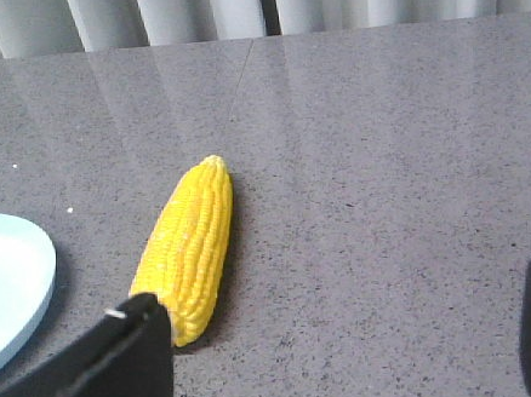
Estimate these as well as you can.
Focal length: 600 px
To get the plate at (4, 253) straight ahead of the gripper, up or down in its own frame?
Down.

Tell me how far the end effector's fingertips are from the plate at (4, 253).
41.4 cm.

